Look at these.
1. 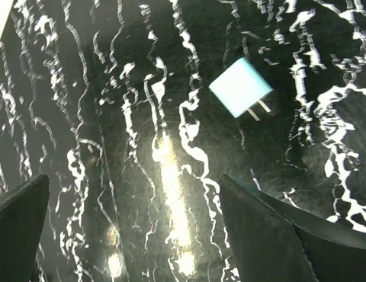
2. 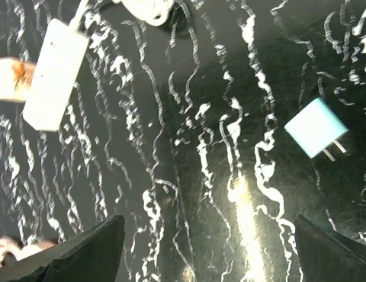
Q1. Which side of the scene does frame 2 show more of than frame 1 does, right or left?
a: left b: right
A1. a

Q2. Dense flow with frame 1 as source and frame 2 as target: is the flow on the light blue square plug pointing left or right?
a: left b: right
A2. b

